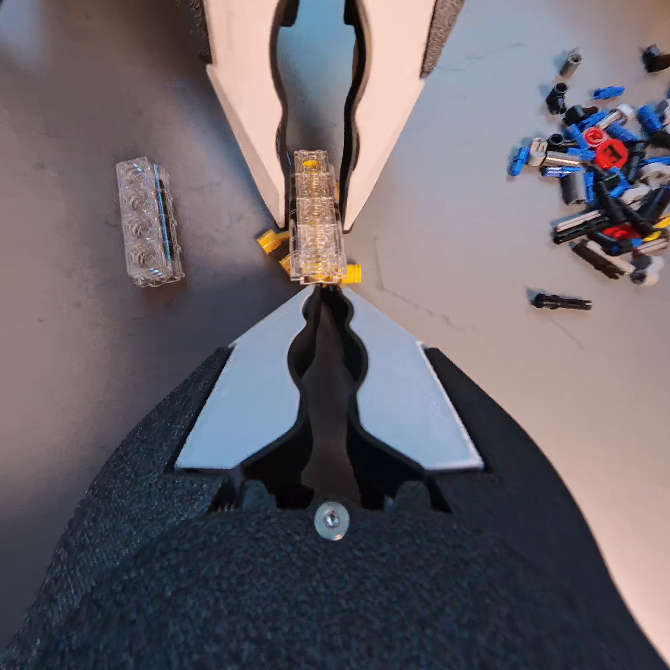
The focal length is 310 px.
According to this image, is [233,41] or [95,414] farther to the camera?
[95,414]

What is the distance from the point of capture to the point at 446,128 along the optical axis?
174mm

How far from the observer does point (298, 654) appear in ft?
0.134

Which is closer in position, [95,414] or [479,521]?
[479,521]

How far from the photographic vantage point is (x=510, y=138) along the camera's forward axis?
0.561 feet

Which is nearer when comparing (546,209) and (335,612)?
(335,612)

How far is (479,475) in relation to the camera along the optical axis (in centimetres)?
6.5

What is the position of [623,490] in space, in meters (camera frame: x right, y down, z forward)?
(0.122, 0.065, 0.137)

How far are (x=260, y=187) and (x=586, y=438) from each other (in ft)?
0.593

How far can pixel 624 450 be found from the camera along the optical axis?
0.140 m

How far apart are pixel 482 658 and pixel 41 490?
0.196m

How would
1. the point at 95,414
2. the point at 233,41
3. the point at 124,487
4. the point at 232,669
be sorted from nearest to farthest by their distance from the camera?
the point at 232,669 → the point at 124,487 → the point at 233,41 → the point at 95,414

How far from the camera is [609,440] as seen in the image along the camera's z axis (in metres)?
0.141

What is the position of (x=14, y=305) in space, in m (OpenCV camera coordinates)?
(-0.177, -0.017, 0.168)

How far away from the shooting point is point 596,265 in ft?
0.502

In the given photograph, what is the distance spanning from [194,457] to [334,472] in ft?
0.300

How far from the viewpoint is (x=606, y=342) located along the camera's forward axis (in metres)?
0.148

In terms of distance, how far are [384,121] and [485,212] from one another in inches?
3.23

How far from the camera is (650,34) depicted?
0.585 ft

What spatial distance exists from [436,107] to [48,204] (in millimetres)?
237

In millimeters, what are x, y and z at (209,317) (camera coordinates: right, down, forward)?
(-66, -10, 162)

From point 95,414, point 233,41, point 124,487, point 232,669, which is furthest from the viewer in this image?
point 95,414

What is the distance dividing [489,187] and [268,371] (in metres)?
0.158
